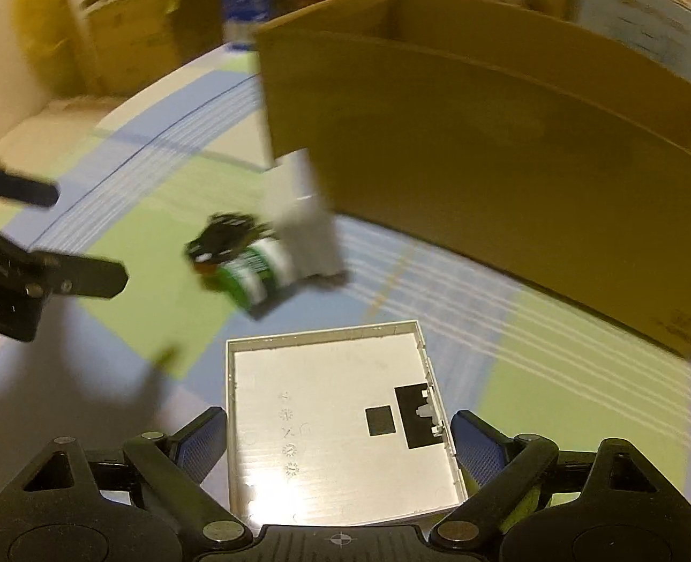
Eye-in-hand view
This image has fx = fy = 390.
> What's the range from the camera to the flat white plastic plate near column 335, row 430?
Approx. 135mm.
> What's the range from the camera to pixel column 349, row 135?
Approx. 227mm.
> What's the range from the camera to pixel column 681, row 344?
Approx. 197mm.
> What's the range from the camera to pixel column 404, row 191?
Approx. 239mm.
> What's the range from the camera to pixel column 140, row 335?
Approx. 215mm.
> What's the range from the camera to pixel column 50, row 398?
Approx. 186mm.
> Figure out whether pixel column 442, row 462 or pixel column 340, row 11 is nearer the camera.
Pixel column 442, row 462.
